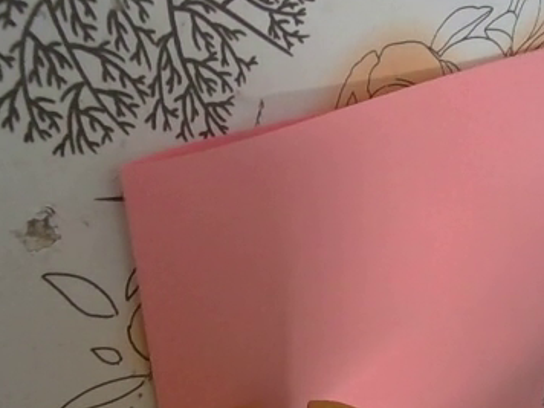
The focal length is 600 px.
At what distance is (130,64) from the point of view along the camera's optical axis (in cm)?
6.5

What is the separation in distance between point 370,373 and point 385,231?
2.7cm

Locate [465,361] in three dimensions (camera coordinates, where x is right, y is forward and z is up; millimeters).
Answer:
(40, 123, -32)

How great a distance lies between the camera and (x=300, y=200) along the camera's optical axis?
0.269ft

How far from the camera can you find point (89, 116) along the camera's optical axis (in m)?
0.06

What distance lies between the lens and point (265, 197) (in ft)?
0.26

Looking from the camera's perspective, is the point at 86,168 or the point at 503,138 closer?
the point at 86,168

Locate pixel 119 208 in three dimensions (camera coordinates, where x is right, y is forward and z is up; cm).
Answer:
(-1.7, 6.9, -0.1)

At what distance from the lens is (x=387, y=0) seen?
82 millimetres

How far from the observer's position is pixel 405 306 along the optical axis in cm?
10.4

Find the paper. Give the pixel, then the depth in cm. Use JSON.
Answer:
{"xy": [401, 240], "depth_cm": 9.8}

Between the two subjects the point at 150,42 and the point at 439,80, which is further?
the point at 439,80

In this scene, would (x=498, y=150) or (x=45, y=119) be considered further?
(x=498, y=150)

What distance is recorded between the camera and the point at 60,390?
72mm

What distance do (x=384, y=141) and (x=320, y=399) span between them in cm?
4.4

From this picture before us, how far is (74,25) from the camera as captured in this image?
0.06m

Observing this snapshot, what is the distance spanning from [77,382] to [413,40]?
6.5cm

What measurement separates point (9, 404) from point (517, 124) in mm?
91
